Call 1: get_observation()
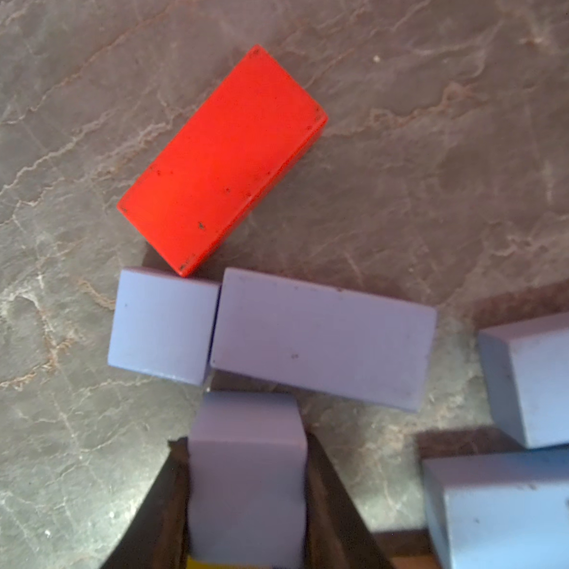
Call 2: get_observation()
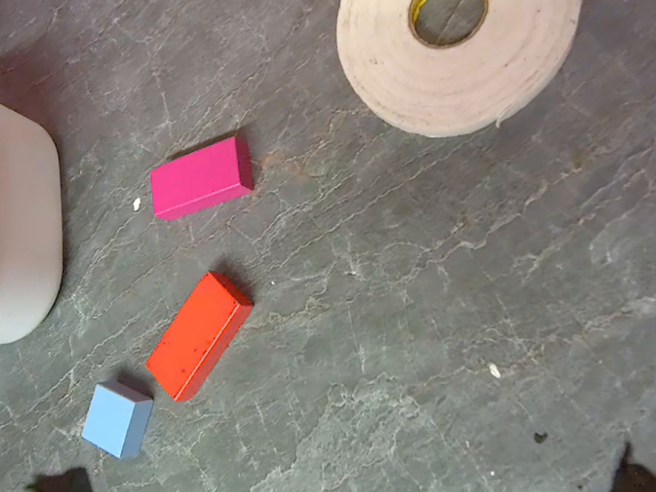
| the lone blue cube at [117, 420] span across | 3.5 centimetres |
